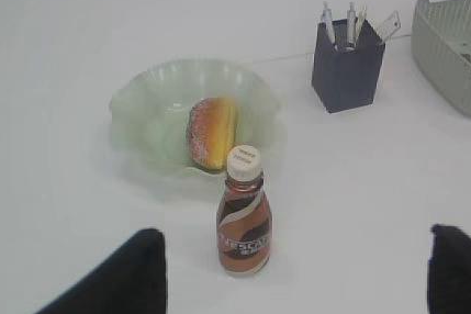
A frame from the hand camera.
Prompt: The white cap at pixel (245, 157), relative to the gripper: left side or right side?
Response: left

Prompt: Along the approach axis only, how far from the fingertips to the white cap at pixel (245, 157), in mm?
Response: 344

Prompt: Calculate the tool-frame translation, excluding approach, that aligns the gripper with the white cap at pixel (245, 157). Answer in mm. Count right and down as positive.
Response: -44, 131

